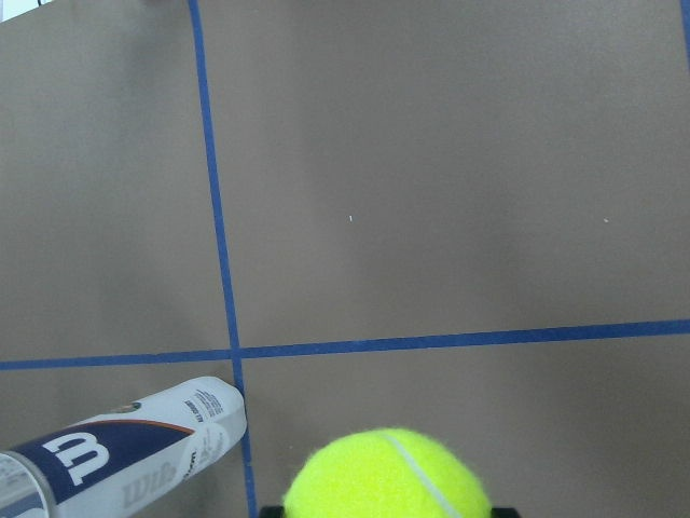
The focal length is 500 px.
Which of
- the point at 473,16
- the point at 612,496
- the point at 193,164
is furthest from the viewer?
the point at 193,164

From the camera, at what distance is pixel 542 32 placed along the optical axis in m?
0.376

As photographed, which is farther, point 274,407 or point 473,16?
point 274,407

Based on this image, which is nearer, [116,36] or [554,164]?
[554,164]

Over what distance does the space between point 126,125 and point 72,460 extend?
1.144ft

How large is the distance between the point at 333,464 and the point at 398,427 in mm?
292

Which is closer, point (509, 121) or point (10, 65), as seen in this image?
point (509, 121)

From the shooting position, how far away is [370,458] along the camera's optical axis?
0.142 m

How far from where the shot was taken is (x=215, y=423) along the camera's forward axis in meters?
0.402

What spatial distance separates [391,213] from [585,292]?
16.1 cm

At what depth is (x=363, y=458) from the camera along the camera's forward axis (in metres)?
0.142

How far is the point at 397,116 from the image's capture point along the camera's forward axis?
0.417m

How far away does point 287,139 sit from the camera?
0.454m

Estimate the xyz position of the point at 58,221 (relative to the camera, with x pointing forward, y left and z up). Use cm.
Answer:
(55.8, 32.2, 4.0)

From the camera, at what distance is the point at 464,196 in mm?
399

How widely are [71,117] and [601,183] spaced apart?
0.534 metres

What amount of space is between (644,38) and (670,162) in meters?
0.091

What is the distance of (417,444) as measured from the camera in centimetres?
15.0

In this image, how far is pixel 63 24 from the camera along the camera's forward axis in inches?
21.78

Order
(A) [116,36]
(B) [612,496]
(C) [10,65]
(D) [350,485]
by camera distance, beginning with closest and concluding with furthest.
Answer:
(D) [350,485], (B) [612,496], (A) [116,36], (C) [10,65]

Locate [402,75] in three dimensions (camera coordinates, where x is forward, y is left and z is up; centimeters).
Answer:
(41.5, -4.8, 15.2)

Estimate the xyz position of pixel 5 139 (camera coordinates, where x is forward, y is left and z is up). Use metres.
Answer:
(0.587, 0.403, 0.139)

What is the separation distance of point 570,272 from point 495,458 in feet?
0.512
